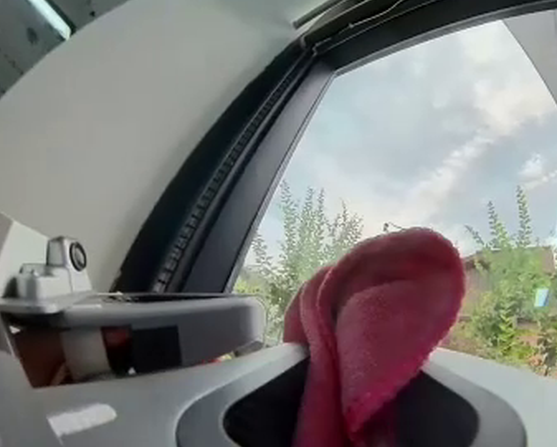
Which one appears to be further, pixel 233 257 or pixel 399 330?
pixel 233 257

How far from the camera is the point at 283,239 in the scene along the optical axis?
329.8cm

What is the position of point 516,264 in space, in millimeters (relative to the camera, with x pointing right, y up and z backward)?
(1937, -362, -1444)

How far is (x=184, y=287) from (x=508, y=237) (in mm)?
2411

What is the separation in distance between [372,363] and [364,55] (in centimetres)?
62.6

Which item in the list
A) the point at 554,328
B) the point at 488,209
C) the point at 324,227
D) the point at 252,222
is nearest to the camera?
the point at 252,222

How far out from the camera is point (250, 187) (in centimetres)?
38.8

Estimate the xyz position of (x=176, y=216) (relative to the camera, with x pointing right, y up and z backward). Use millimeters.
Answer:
(-134, 9, -337)

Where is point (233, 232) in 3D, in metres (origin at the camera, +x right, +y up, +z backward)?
(-0.063, -0.013, -0.364)

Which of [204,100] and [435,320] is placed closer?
[435,320]

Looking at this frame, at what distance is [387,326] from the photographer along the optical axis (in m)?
0.068

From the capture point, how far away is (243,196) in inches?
14.95

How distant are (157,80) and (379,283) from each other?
408 millimetres

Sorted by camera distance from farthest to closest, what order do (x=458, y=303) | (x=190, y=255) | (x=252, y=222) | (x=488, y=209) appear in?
(x=488, y=209)
(x=252, y=222)
(x=190, y=255)
(x=458, y=303)

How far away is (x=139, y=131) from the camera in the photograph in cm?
32.9

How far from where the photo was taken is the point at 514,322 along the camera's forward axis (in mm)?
1335

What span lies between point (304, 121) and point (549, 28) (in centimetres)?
129.1

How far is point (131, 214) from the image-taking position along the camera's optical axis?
319 millimetres

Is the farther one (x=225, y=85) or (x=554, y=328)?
(x=554, y=328)

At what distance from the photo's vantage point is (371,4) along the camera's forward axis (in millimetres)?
385

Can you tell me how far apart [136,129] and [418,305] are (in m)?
0.380

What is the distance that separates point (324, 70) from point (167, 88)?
14.37 inches

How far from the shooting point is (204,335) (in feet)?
0.417
